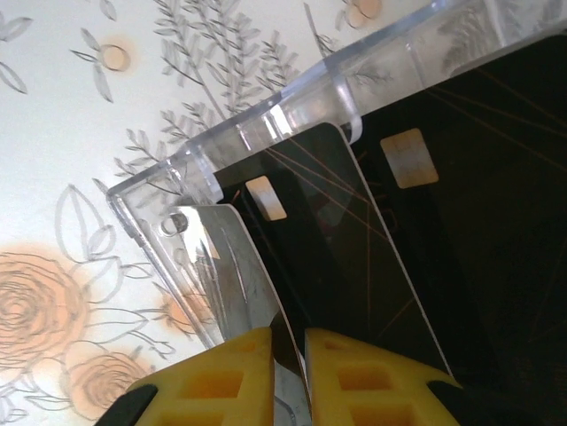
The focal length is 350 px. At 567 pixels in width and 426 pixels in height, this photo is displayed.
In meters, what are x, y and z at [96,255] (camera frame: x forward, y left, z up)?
(0.117, 0.065, -0.014)

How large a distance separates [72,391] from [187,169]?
88 millimetres

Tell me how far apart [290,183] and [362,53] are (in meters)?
0.084

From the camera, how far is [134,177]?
117 mm

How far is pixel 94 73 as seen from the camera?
111mm

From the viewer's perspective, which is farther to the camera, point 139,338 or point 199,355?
point 139,338

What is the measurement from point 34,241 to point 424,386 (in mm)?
121

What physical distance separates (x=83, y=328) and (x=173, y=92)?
87 millimetres

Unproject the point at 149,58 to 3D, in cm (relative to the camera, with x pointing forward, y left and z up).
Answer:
(11.4, 4.6, 5.1)

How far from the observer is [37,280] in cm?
11.4

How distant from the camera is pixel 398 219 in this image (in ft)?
0.236

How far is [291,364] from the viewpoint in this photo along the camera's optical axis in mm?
88

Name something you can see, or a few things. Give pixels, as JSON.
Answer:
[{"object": "clear plastic rack", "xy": [177, 182]}]

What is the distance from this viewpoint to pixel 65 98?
109 mm

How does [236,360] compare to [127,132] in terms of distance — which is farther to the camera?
[127,132]

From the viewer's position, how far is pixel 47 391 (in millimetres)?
119

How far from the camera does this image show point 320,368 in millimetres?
69

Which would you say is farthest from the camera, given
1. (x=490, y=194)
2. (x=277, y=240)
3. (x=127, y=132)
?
(x=127, y=132)
